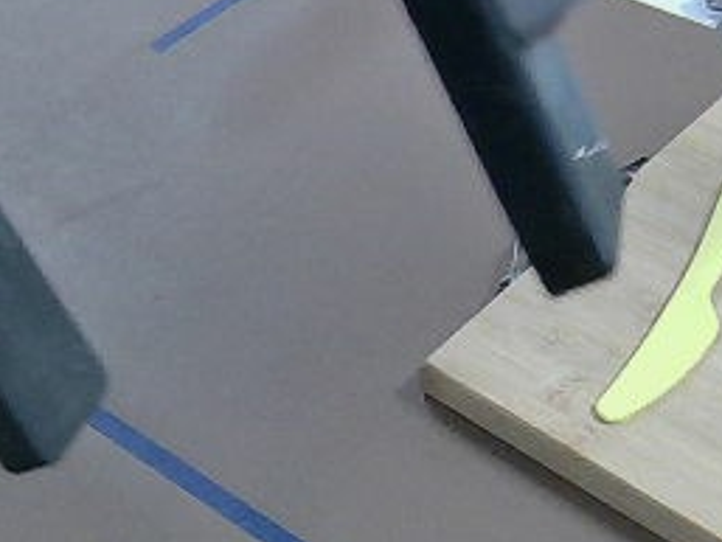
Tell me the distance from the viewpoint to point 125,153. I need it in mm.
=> Estimated at 638 mm.
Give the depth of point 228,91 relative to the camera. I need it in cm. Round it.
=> 68 cm or so.
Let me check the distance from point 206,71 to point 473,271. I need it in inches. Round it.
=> Approximately 8 in.
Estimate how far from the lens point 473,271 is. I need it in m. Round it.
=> Roughly 0.58 m from the viewpoint.
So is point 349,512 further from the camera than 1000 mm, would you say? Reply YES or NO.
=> NO
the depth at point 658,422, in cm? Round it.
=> Somewhere near 50 cm.
